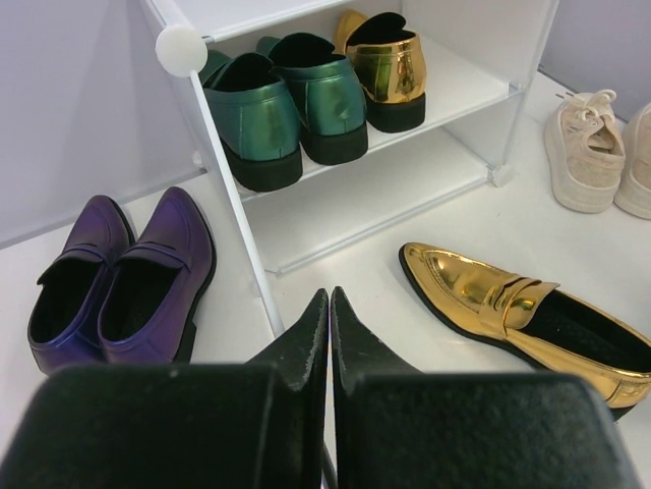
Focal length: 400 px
<question>How far off is the surface at x=227, y=254 from whoever took this picture? Tell me briefly.</question>
<answer>Maybe 582 mm.</answer>
<question>how far away is the surface at x=183, y=282 from the camera in this shot
Tell me briefly.</question>
<answer>Approximately 480 mm.</answer>
<question>Estimate depth: the surface at x=551, y=309. Tell me briefly.</question>
<answer>421 mm, roughly.</answer>
<question>What's the additional depth of the surface at x=632, y=211 compared with the surface at x=251, y=70? Tell me briefly.</question>
<answer>That's about 161 mm.</answer>
